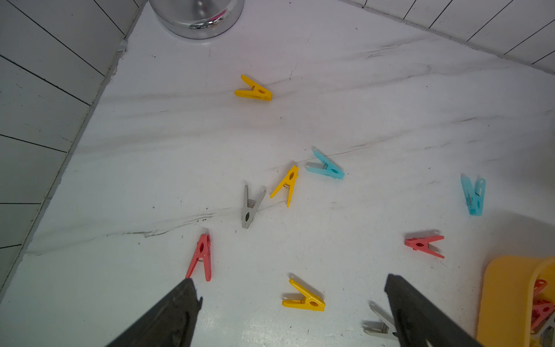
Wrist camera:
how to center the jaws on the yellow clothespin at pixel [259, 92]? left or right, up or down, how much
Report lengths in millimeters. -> left 39 mm, up 58 mm
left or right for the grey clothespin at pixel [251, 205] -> left
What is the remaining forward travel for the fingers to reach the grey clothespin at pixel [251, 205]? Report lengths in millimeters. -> 164 mm
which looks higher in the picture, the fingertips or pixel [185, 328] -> the fingertips
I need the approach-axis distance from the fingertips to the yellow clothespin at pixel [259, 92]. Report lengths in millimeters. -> 254 mm
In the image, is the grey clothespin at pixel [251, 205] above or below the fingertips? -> above
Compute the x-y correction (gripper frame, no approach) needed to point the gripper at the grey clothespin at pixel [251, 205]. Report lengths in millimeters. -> left 47 mm, down 73 mm
